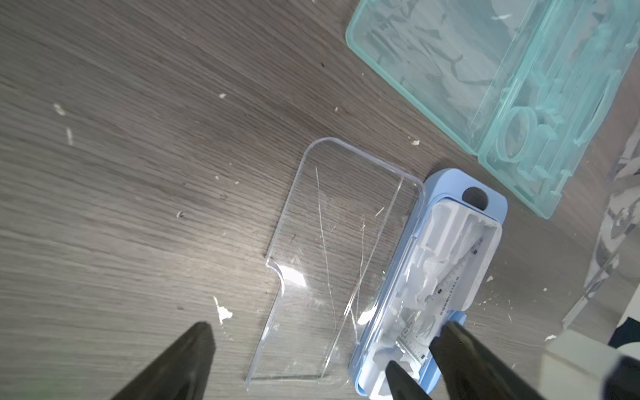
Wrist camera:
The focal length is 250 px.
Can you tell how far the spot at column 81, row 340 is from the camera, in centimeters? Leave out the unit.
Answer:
13.5
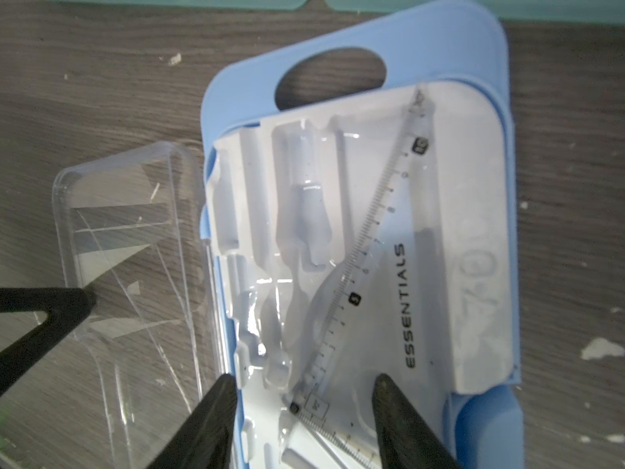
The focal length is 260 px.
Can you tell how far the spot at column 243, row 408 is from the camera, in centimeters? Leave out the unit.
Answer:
10.8
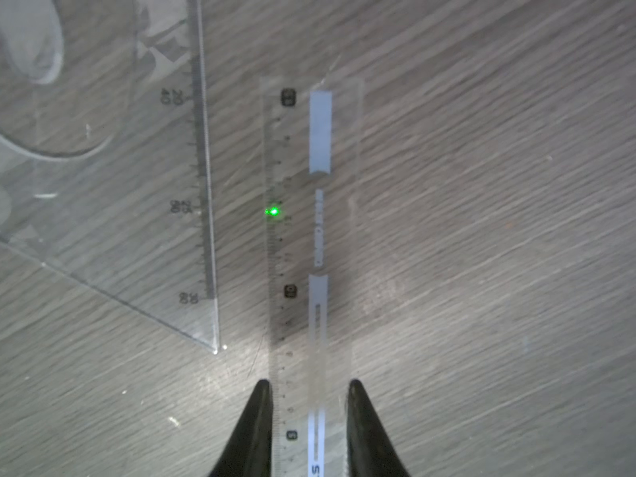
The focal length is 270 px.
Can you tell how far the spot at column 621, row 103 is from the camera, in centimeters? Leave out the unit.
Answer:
9.2
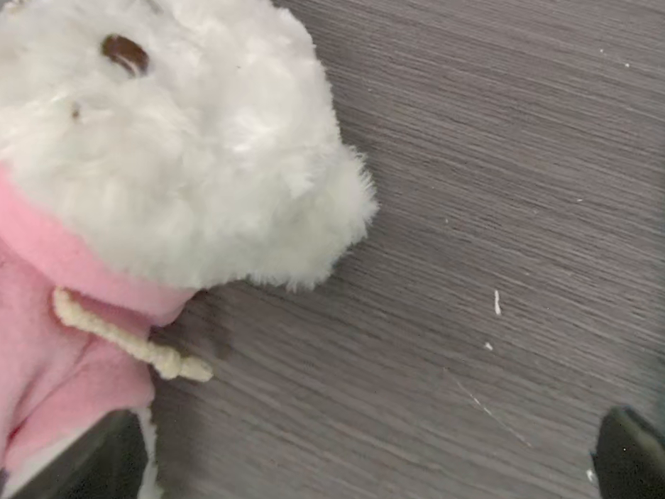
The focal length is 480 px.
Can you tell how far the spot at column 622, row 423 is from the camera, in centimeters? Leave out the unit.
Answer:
9.1
